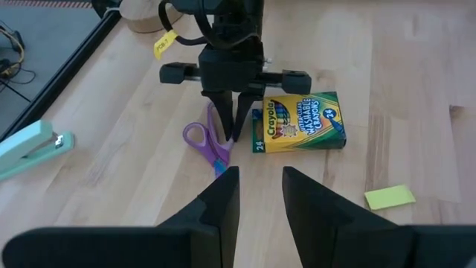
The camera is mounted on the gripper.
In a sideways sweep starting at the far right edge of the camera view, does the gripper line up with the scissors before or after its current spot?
after
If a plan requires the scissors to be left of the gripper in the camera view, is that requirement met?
yes
